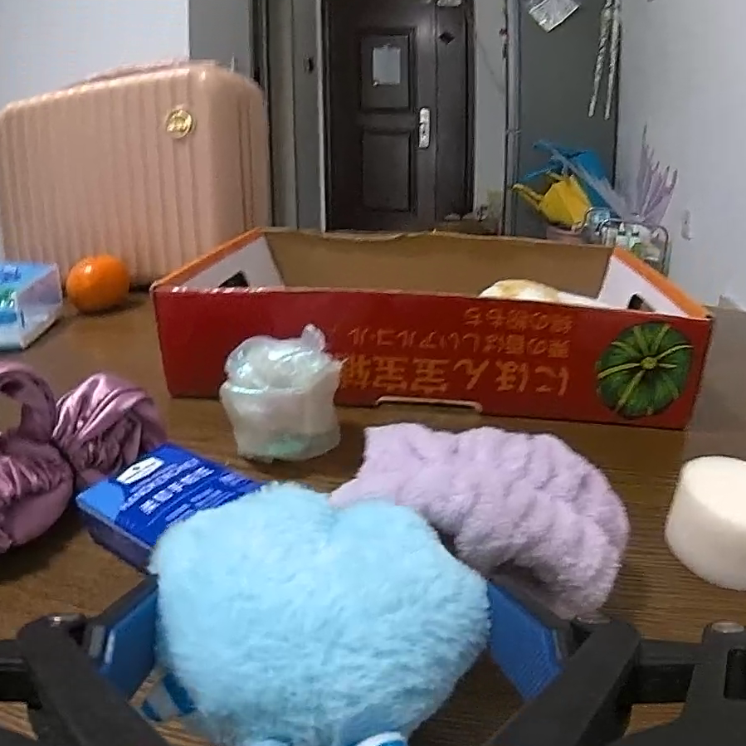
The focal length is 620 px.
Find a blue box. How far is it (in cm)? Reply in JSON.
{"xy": [163, 498], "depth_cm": 22.9}
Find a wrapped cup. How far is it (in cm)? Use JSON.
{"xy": [284, 398], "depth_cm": 27.7}
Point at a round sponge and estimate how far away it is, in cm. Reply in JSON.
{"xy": [732, 531], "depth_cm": 20.0}
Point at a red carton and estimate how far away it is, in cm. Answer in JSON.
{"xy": [437, 357], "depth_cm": 33.3}
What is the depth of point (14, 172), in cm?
58.2
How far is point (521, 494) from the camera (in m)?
0.181
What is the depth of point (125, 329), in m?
0.516
